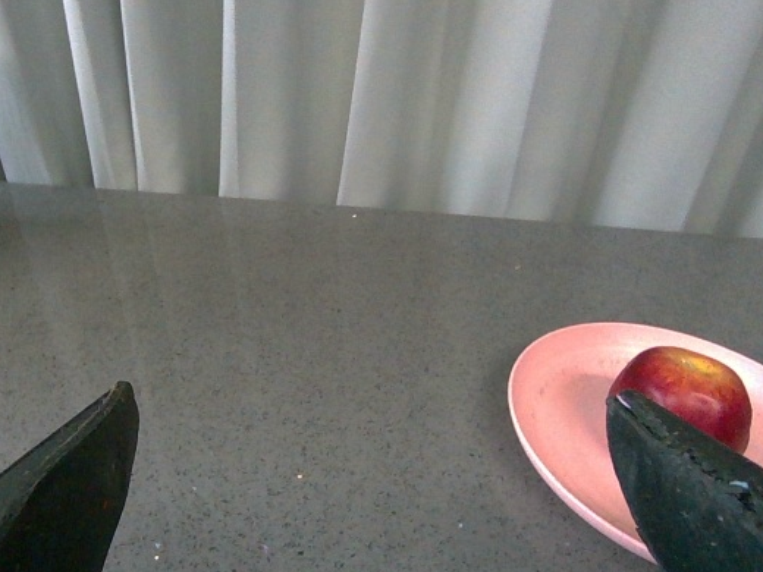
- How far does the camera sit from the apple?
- 35.8 cm
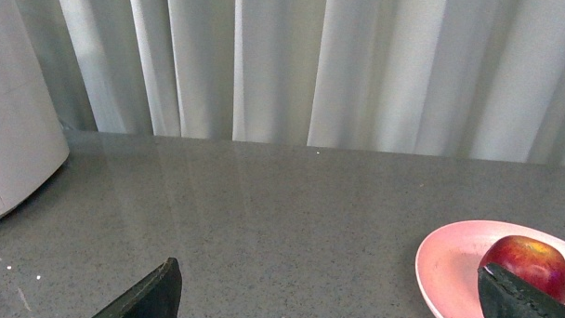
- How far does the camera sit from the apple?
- 35.9 cm
